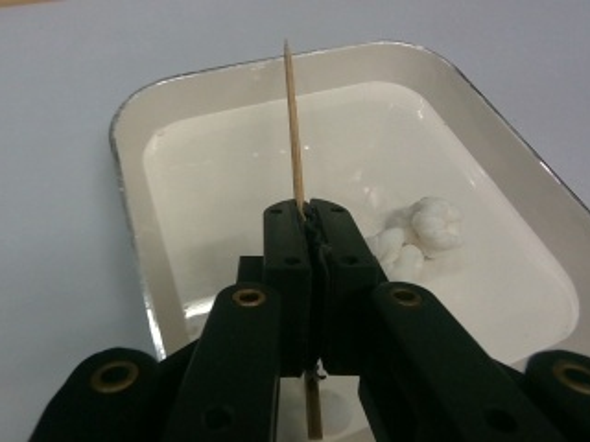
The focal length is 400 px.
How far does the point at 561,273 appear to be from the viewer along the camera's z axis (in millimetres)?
151

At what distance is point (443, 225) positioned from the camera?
5.49 inches

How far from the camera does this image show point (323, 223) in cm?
9.2

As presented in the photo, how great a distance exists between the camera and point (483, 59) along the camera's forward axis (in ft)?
0.734

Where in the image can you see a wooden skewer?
(295, 129)

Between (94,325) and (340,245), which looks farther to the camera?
(94,325)

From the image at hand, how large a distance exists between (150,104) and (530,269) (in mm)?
158

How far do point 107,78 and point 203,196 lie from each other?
0.281 ft

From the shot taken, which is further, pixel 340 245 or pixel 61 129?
pixel 61 129

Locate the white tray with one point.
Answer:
[152,277]

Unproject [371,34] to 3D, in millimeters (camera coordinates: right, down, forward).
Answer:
(42, -104, 226)

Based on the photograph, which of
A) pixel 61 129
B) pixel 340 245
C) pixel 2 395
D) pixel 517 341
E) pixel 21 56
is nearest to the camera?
pixel 340 245

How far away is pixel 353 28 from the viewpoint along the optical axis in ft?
0.745

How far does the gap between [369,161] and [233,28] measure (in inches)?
4.40

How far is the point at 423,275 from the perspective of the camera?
145 mm

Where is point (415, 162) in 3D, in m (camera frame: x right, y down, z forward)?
(0.051, -0.025, 0.174)

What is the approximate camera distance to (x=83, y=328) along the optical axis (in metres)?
0.122

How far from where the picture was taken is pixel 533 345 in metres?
0.136

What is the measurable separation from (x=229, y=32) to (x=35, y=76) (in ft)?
0.325
